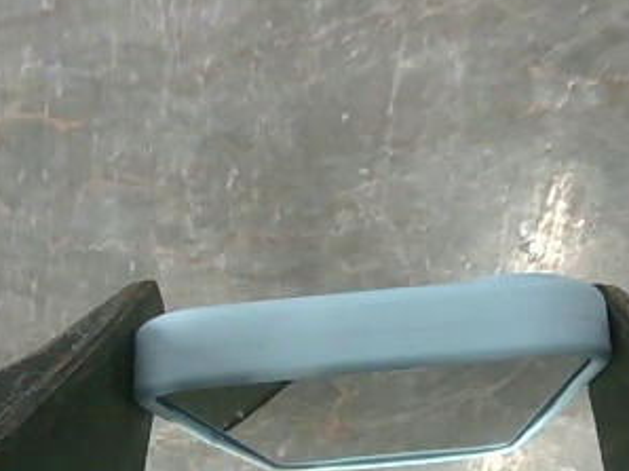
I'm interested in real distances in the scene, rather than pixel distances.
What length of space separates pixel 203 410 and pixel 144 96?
311 mm

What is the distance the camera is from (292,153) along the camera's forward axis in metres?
0.37

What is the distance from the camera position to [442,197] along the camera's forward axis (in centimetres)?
32.8

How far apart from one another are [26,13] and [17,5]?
11 millimetres

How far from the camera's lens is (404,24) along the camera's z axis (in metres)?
0.34

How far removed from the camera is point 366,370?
0.392ft

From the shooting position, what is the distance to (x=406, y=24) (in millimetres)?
338

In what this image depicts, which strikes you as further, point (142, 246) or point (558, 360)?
point (142, 246)

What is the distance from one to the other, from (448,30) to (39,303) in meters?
0.28

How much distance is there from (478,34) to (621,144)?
73mm

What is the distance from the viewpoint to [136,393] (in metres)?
0.13

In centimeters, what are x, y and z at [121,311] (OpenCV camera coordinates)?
(-2.9, 1.1, 13.0)

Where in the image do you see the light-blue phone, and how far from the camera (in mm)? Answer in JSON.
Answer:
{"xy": [372, 330], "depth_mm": 118}

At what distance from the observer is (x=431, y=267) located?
33.0 cm

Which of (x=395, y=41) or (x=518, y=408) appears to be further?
(x=395, y=41)

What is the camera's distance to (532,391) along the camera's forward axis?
140 mm

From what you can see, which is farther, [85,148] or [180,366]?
[85,148]

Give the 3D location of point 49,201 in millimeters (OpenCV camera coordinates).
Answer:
(-144, -19, 466)
